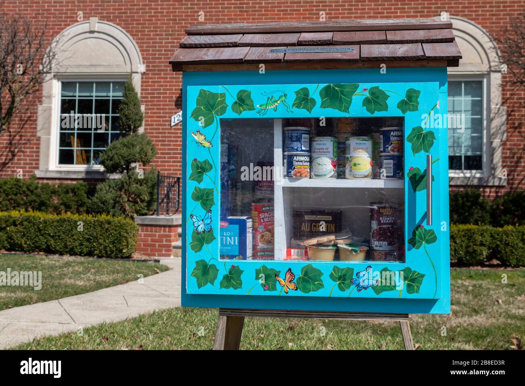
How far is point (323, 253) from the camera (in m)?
2.236
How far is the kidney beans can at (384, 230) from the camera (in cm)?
218.9
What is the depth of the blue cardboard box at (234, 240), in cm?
218.2
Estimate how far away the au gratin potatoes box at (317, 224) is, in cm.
233.2
